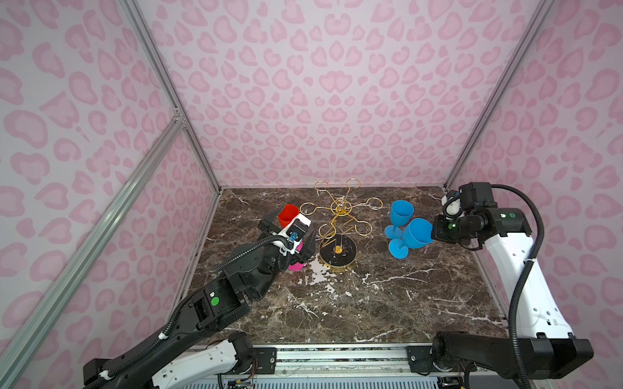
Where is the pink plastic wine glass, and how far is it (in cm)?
(297, 266), 95.1 cm
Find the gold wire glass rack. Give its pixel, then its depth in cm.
(336, 249), 96.7 cm
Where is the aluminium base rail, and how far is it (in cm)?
(296, 367), 73.9 cm
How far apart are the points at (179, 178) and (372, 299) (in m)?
0.879
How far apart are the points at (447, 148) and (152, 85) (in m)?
1.183
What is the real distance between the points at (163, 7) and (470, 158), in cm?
125.4
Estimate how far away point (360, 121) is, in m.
1.002
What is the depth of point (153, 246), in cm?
82.3
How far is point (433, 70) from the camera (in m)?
0.862
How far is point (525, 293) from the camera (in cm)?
41.1
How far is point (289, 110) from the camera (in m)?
0.965
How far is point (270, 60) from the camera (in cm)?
83.5
